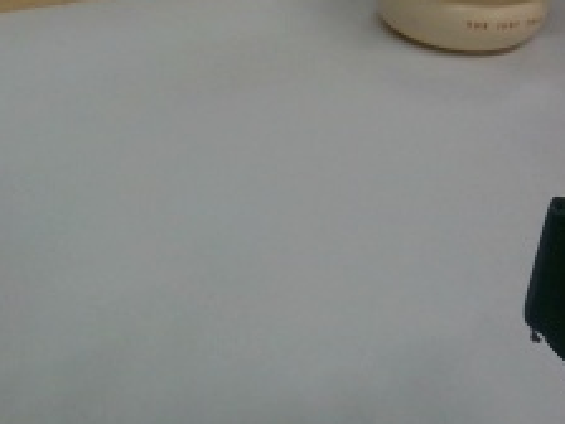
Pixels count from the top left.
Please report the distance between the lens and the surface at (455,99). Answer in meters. Roughly 0.308 m.
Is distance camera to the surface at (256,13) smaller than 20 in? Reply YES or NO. YES.
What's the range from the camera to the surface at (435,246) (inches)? Roughly 8.7 in.
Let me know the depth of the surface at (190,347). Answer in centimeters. Roughly 17.6 cm.
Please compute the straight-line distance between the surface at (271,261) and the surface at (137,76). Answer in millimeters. Roughly 157 mm.
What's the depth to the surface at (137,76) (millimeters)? Roughly 305 mm.
